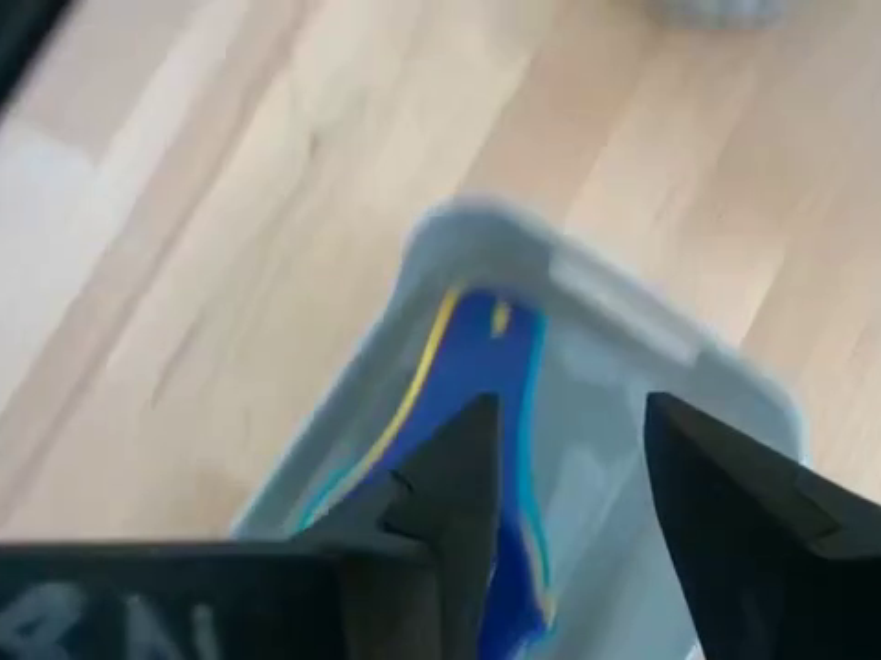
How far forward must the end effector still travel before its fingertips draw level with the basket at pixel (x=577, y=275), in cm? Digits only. 8.7
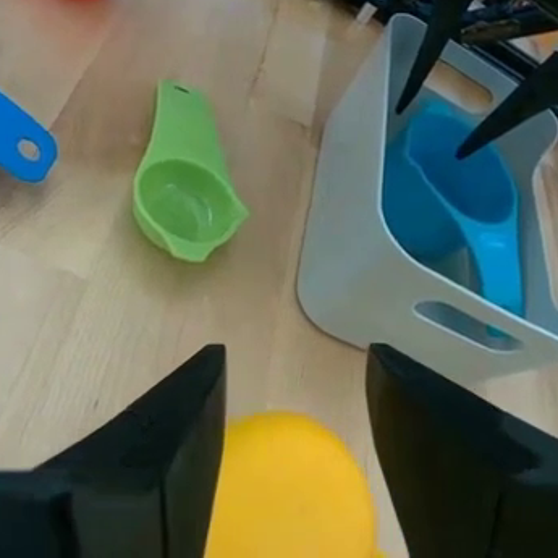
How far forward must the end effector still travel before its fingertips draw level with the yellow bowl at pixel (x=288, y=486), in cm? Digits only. 4.9
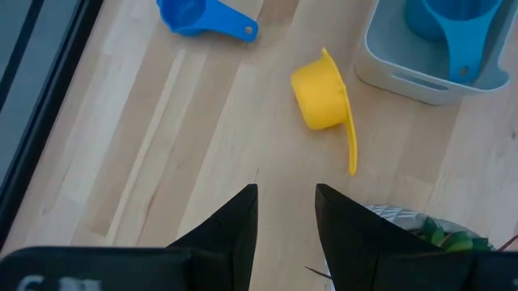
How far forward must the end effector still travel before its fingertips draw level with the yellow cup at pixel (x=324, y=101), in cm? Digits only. 18.4
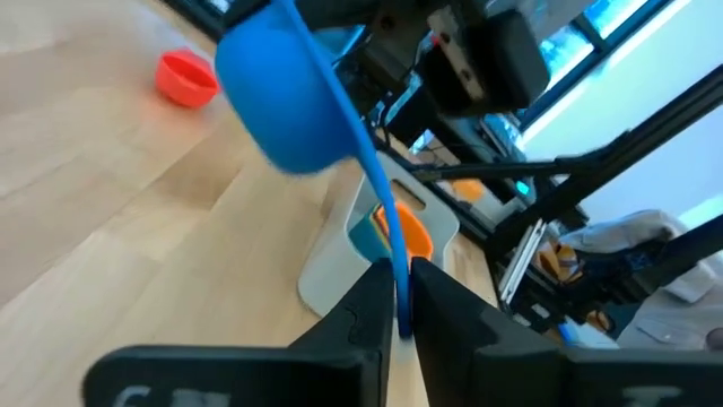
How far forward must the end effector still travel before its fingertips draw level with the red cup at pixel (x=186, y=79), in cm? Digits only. 31.0
